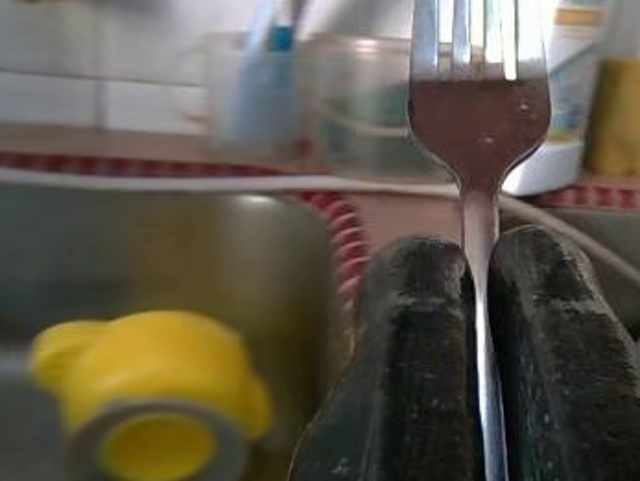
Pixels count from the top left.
Report the depth value at the point at x=264, y=203.
[a] 495 mm [b] 987 mm [c] 3929 mm [d] 1969 mm
Answer: [a] 495 mm
Report the depth value at the point at x=441, y=406.
[a] 31 mm [b] 63 mm [c] 128 mm
Answer: [b] 63 mm
Report the depth value at the point at x=545, y=362.
[a] 34 mm [b] 67 mm [c] 264 mm [d] 133 mm
Answer: [b] 67 mm
Report the depth value at the point at x=410, y=290.
[a] 21 mm [b] 41 mm [c] 80 mm [d] 154 mm
Answer: [c] 80 mm
